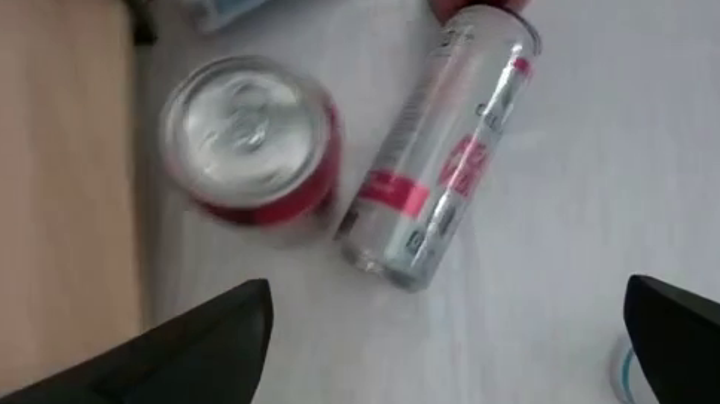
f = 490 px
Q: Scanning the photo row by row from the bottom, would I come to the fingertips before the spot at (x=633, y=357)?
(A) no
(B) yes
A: A
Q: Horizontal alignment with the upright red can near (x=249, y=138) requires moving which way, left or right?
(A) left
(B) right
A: A
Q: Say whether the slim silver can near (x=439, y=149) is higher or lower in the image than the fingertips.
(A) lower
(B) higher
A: B
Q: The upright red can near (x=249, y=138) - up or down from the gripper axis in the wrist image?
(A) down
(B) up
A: B
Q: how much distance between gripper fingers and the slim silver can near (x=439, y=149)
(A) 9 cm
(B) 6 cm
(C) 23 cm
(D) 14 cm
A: D
